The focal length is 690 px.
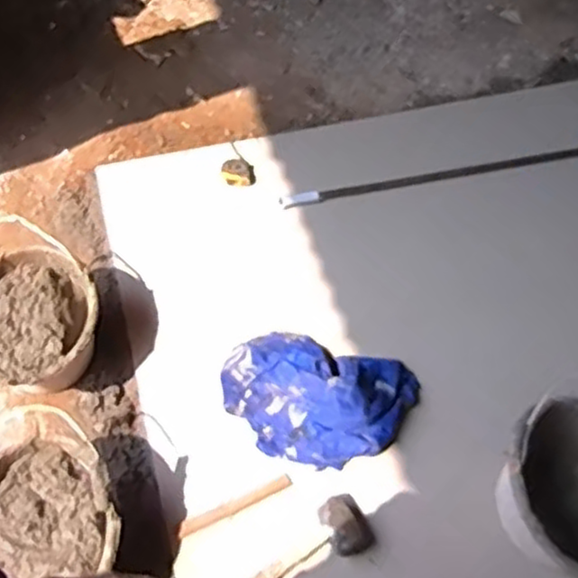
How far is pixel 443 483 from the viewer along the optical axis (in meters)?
1.437

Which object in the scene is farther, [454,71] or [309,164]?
[454,71]

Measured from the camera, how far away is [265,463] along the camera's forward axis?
138.6cm

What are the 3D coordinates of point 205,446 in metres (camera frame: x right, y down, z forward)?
(-0.166, 0.299, 1.394)

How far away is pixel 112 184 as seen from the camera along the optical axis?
5.618 feet

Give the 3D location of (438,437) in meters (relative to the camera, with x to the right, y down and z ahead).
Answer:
(0.297, 0.292, 1.503)

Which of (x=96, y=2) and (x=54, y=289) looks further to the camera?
(x=96, y=2)

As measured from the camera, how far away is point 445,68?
6.740 ft

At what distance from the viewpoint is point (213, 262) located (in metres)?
1.607

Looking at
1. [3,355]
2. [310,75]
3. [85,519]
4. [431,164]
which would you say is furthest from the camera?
[310,75]

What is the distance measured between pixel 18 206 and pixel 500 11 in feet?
5.348

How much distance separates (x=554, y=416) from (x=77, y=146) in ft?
4.164

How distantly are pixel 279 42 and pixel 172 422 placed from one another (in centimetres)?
120.0

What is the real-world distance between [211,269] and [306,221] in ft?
0.869

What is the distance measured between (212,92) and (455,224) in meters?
0.779

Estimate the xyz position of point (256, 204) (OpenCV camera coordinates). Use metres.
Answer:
(-0.080, -0.209, 1.691)

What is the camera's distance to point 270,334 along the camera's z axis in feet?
4.909

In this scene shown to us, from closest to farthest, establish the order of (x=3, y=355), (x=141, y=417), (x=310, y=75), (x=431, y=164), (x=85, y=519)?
(x=85, y=519)
(x=3, y=355)
(x=141, y=417)
(x=431, y=164)
(x=310, y=75)

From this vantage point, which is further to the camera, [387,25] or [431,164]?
[387,25]

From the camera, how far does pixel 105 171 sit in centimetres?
173.0

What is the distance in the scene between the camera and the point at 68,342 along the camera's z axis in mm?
1296

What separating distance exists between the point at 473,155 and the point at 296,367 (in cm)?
78.0

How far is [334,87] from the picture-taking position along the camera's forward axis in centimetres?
196.1
